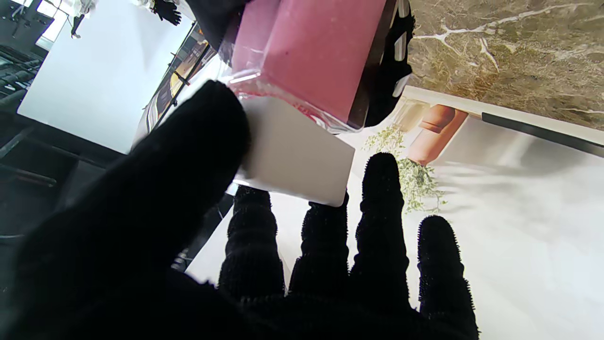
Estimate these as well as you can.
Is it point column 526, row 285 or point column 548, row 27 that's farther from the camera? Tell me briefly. point column 526, row 285
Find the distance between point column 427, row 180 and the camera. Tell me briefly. 0.607 m.
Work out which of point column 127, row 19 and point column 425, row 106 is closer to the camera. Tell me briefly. I'd say point column 425, row 106.
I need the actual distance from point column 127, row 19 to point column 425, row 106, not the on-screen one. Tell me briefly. My estimate is 3.130 m.
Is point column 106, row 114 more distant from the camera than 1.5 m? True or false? True
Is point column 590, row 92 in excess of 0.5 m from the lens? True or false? False
